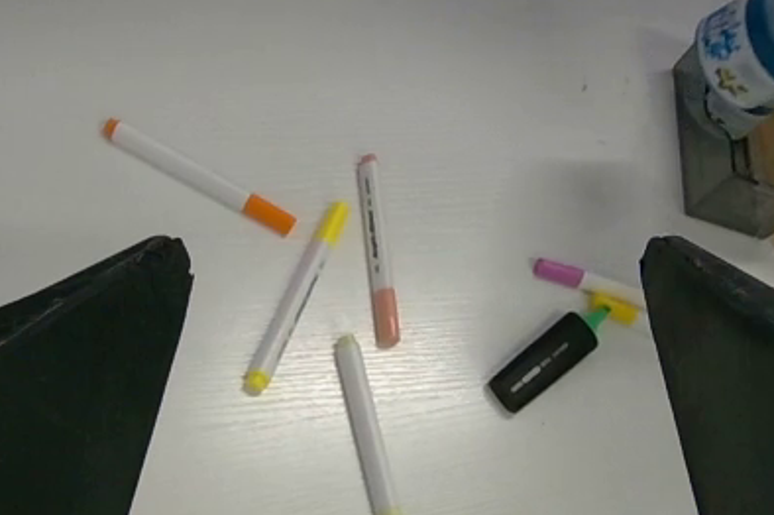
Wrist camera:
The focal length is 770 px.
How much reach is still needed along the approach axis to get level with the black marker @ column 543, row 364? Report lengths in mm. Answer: 111 mm from the fingertips.
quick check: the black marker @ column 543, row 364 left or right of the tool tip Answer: That's right.
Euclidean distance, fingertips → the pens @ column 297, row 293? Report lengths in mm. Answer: I'd put it at 293 mm.
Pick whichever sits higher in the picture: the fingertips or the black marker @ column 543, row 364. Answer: In the picture, the fingertips appear higher than the black marker @ column 543, row 364.
